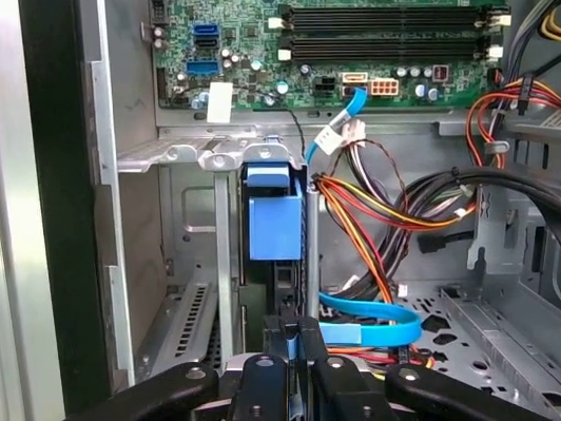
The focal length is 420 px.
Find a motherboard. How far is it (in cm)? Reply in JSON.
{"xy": [303, 10], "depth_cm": 28.0}
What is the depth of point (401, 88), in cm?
29.3
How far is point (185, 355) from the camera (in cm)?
22.8
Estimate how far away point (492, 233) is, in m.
0.270
